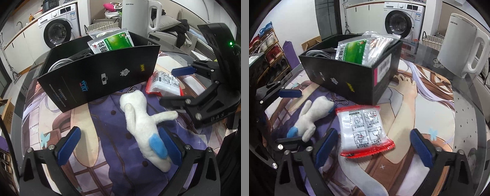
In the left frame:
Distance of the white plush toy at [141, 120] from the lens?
Approximately 101 millimetres
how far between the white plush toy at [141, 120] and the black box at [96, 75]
Approximately 78 millimetres
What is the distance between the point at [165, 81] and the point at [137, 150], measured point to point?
Approximately 113 millimetres
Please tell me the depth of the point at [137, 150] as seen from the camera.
Approximately 100 millimetres
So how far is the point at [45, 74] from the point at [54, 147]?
Approximately 75 millimetres
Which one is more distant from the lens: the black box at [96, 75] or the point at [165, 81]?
The point at [165, 81]
